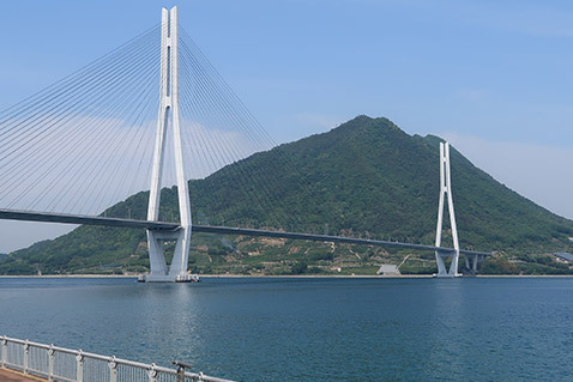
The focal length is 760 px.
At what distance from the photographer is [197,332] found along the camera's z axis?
41583mm

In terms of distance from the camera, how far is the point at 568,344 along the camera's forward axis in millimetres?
39118

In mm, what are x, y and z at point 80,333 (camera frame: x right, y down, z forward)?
(-11010, 7644, 40356)

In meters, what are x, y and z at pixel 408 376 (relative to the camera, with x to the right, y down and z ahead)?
(4.32, 6.63, 27.68)

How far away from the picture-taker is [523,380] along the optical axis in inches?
1082

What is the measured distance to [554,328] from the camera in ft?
156

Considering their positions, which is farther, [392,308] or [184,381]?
[392,308]

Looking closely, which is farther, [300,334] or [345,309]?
[345,309]

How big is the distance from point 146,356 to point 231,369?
15.7ft

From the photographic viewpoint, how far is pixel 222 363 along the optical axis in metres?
29.5

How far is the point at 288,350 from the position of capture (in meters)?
34.0

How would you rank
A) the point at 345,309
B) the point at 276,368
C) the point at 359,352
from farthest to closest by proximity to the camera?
the point at 345,309
the point at 359,352
the point at 276,368

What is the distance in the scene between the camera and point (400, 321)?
168 ft

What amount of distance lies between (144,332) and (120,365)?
2612 cm

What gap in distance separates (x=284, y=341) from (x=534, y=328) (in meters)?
17.9

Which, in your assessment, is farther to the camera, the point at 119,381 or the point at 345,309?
the point at 345,309

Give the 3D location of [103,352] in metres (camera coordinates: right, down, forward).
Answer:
(-7.70, 6.81, 31.80)

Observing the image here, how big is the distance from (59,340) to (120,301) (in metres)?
33.9

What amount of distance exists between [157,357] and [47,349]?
1284 centimetres

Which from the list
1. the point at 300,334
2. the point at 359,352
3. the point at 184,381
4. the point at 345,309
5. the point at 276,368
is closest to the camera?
the point at 184,381

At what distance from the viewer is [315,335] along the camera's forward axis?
4076 cm

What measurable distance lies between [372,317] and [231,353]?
22.9m

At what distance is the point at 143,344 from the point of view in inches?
1401
